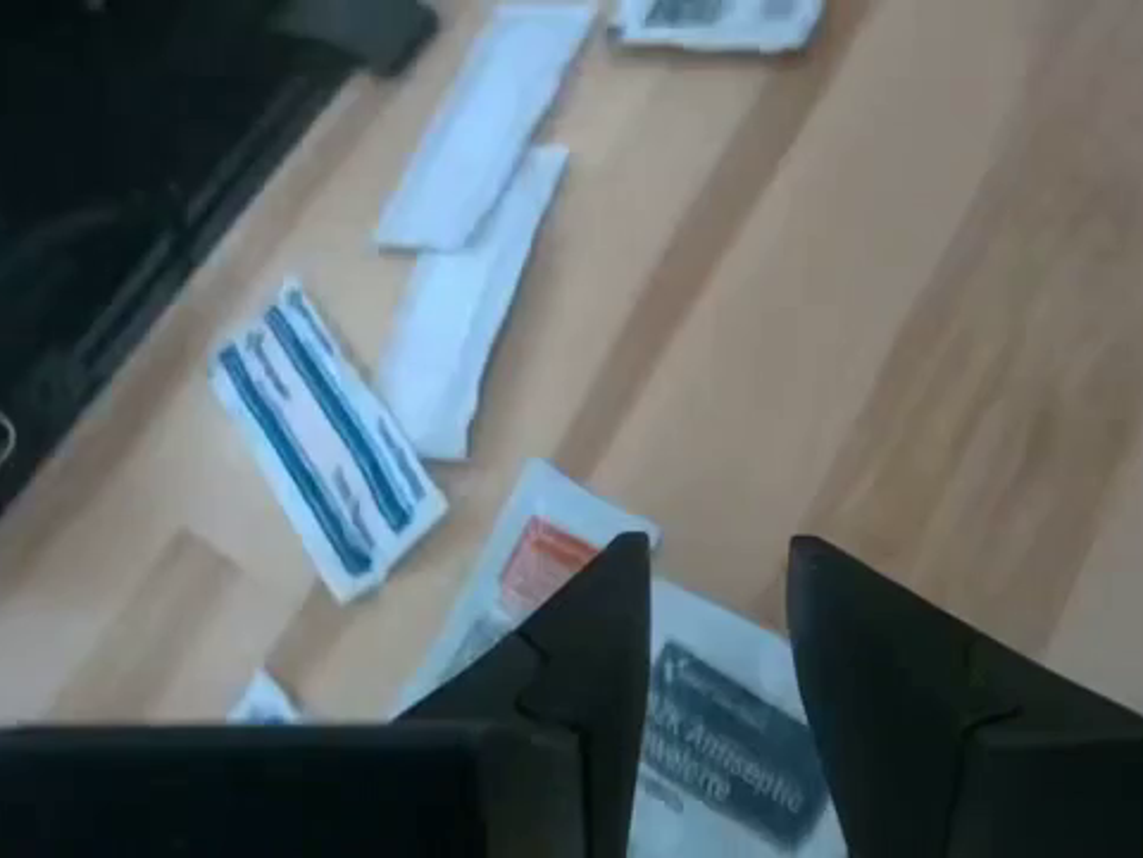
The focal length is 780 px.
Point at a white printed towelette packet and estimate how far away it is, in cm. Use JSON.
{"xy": [355, 492], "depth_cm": 17.7}
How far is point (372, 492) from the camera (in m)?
0.176
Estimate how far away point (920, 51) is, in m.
0.186
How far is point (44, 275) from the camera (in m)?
0.210
